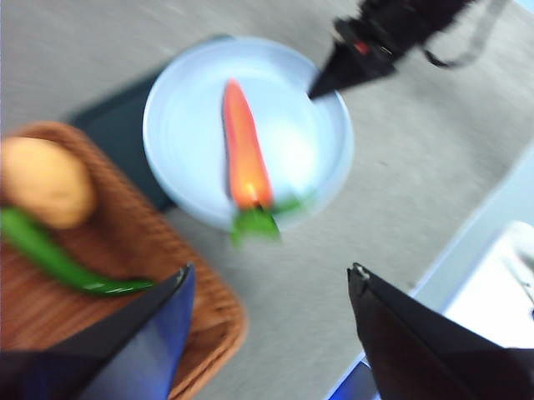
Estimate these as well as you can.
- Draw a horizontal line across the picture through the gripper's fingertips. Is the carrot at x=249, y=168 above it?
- yep
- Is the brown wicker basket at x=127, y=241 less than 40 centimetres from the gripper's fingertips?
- yep
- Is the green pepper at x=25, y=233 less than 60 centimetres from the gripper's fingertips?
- yep
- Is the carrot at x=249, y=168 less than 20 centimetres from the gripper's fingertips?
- nope
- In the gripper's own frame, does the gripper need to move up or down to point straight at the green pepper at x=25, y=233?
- down
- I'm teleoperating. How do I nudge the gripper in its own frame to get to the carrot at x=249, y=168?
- left by 2.4 centimetres, down by 2.9 centimetres and forward by 24.5 centimetres
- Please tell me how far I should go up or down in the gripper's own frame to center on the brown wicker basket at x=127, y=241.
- down by 9.9 centimetres
